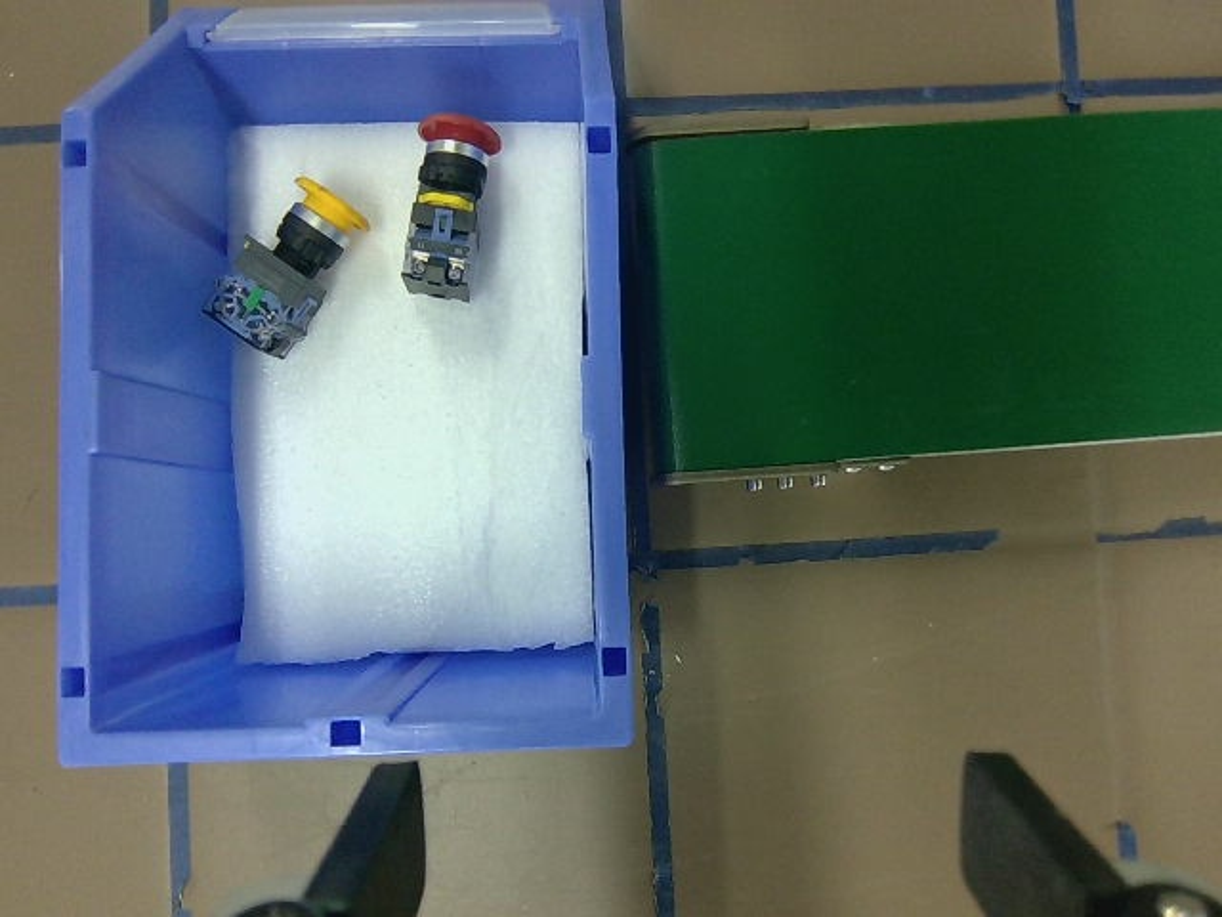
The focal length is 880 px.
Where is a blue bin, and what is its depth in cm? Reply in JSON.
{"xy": [155, 688], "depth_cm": 34.0}
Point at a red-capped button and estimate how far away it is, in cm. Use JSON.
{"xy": [447, 125], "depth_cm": 39.9}
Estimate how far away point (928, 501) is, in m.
0.46
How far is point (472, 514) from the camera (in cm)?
41.0
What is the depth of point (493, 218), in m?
0.42
